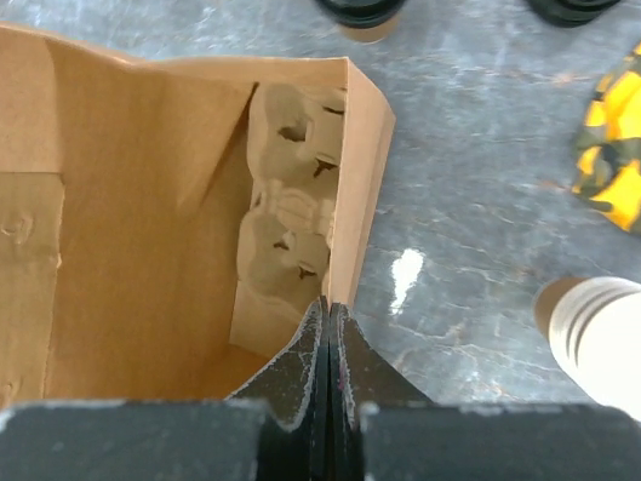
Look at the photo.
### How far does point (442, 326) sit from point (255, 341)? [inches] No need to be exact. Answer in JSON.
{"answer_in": 8}

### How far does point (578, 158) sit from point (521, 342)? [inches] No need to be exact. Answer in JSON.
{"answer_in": 7}

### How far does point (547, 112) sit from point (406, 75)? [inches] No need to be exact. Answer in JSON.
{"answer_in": 5}

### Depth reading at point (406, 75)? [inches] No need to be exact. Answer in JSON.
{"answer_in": 18}

